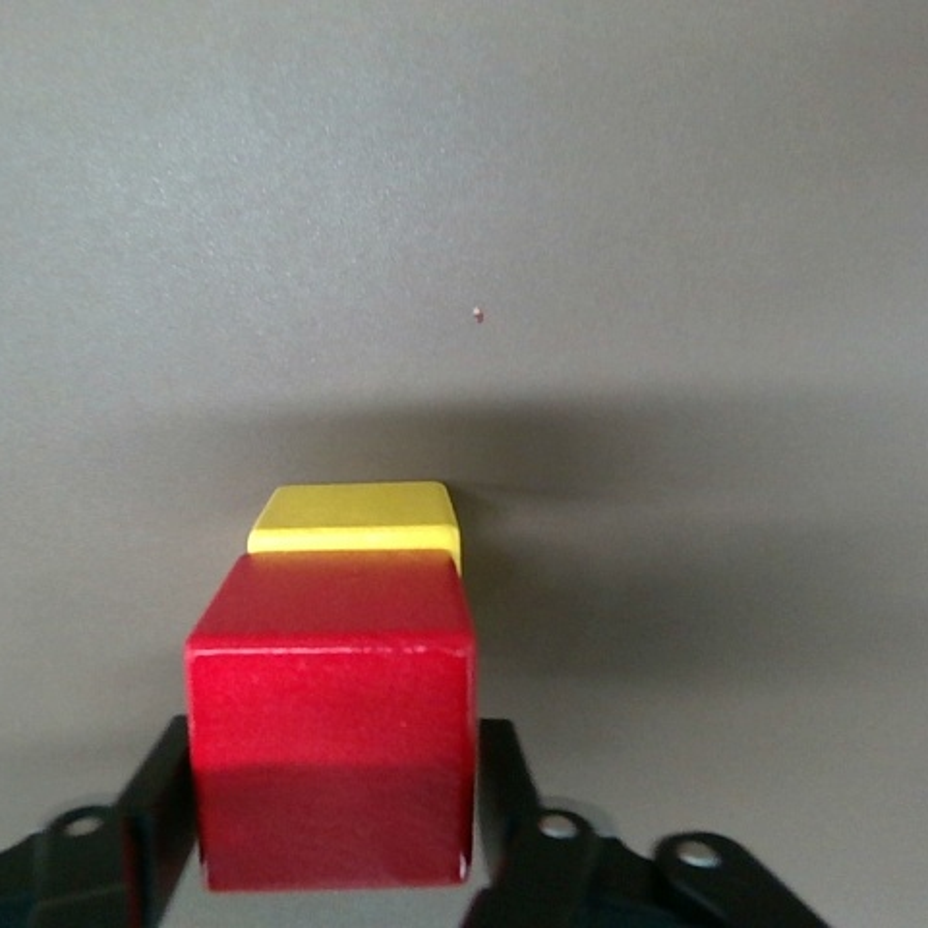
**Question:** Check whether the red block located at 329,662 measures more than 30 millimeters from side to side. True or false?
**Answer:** True

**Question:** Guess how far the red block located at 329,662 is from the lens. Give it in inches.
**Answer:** It's 5.0 inches away.

